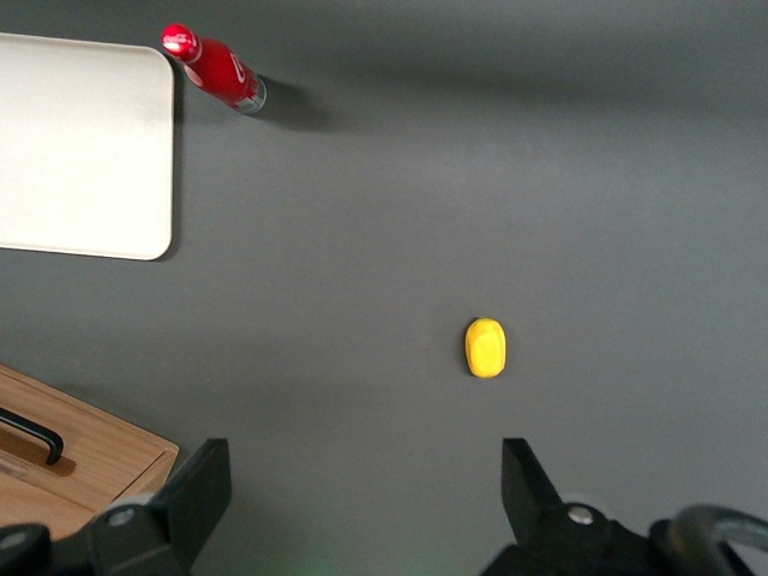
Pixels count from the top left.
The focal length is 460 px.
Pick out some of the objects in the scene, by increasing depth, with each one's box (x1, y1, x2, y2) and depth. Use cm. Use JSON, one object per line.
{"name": "red bottle", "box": [162, 24, 266, 114], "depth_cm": 44.3}
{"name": "wooden drawer box", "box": [0, 366, 178, 539], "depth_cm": 56.7}
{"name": "white tray", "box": [0, 34, 174, 260], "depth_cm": 58.9}
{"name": "yellow object", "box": [466, 318, 506, 378], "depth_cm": 59.0}

